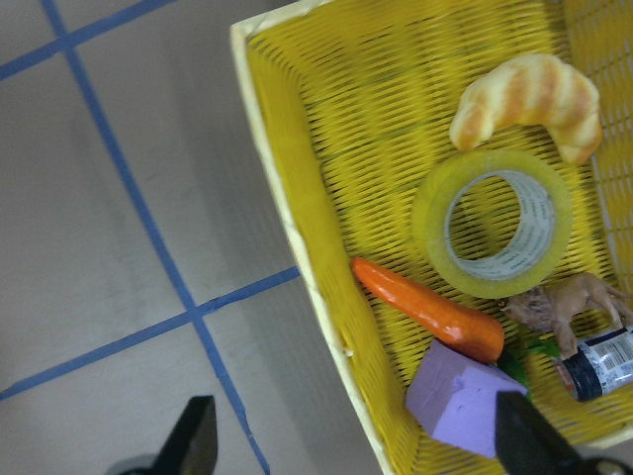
the yellow basket distance from lens - 36.0 centimeters
width of the tape - 11.6 centimeters
the tape distance from lens - 34.8 centimeters
